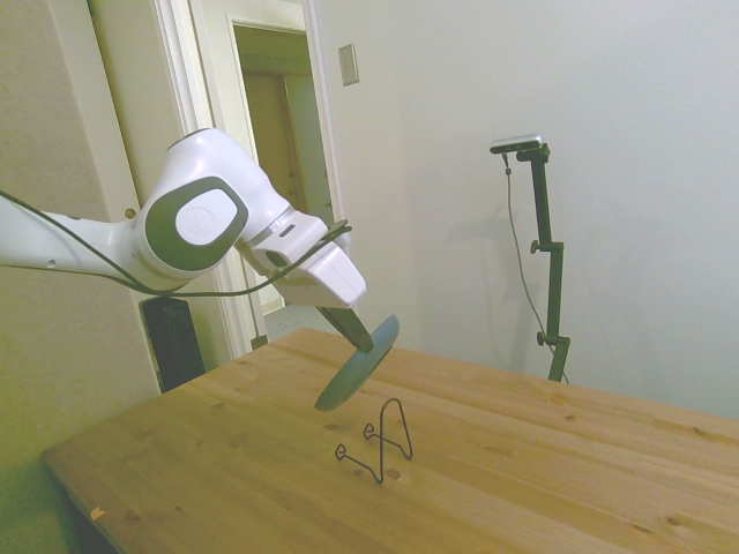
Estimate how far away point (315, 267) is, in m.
0.506
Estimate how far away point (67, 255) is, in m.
0.485
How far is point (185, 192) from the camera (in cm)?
46.0
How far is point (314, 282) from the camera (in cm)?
54.0
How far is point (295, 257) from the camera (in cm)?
50.4
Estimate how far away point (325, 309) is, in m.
0.613
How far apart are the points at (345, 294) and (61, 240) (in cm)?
30.7
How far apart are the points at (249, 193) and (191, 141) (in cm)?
8.2
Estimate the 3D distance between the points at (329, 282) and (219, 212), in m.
0.137
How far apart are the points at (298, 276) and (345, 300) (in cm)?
8.6
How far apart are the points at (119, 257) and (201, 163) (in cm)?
14.5
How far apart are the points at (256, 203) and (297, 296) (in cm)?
15.1
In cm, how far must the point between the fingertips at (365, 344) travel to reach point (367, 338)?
1.2
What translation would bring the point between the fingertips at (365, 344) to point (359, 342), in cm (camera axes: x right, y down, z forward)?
-0.8, -0.5, -1.6
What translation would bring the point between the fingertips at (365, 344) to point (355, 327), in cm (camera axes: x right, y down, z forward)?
-1.4, -2.7, -2.3
